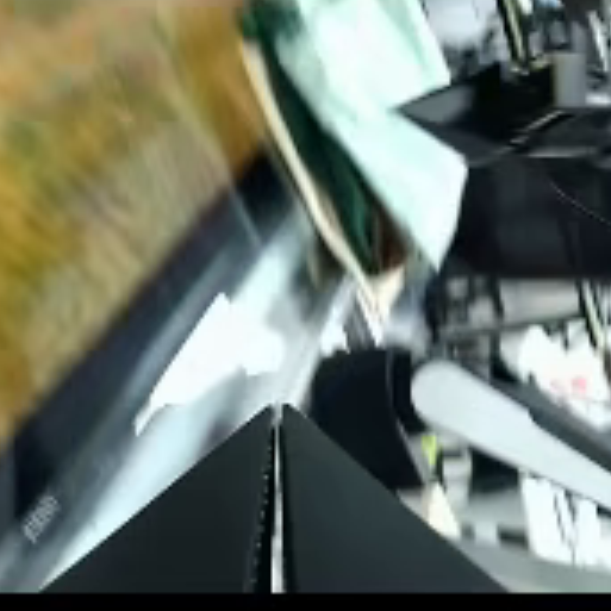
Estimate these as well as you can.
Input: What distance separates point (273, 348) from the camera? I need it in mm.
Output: 722
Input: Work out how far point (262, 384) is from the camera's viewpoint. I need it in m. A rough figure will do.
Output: 0.69
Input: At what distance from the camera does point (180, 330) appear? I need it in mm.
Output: 629
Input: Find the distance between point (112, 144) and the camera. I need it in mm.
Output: 600
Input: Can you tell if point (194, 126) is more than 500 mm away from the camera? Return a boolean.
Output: true
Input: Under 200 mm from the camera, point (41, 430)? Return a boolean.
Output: false
